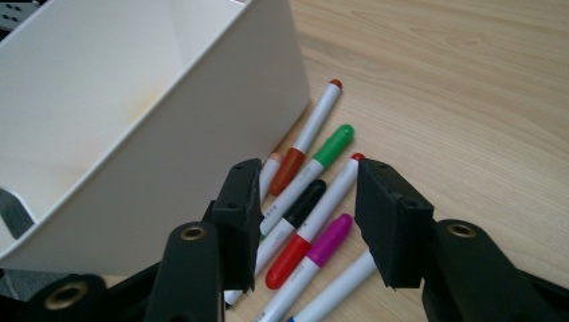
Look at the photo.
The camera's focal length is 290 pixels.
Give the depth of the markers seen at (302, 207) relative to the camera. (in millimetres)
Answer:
247 mm
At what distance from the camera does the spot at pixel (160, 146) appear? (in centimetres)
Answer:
17.0 cm
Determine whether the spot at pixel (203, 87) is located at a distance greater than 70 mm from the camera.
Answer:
yes
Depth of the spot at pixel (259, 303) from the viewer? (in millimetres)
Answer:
237 mm
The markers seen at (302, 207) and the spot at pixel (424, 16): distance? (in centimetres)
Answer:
25.2 cm
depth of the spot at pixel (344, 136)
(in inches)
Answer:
10.4 in
